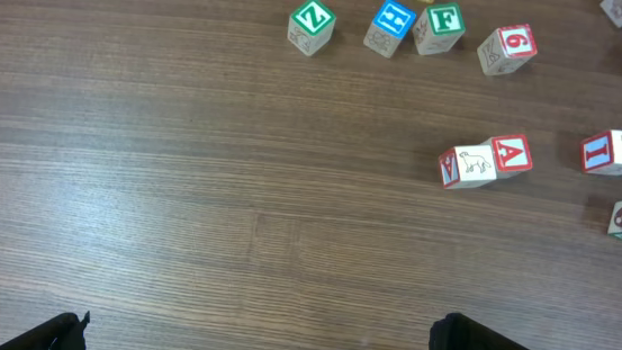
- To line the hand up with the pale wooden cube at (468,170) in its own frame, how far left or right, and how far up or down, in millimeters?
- 161 mm right and 31 mm down.
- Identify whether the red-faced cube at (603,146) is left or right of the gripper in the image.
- Right.
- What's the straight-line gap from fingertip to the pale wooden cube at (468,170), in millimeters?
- 259 mm.
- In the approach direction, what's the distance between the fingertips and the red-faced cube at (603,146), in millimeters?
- 220 mm.
